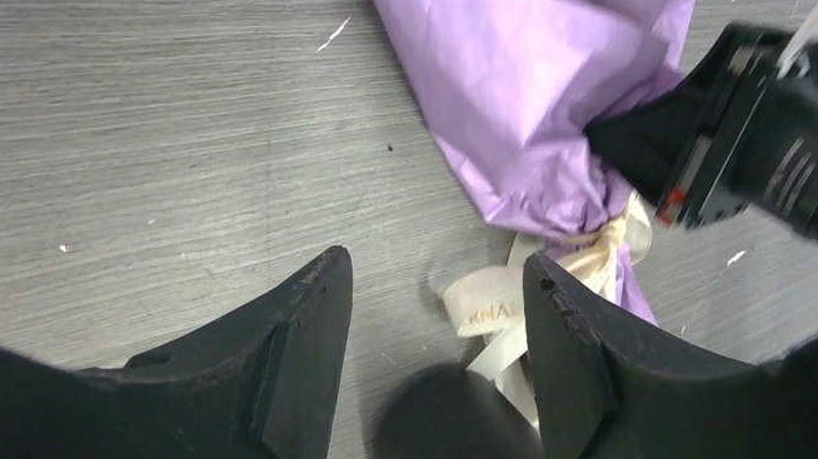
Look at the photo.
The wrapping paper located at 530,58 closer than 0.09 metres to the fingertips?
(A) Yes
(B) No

B

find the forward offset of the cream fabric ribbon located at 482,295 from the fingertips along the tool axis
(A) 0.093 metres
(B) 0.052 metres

A

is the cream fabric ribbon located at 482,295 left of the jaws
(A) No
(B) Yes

A

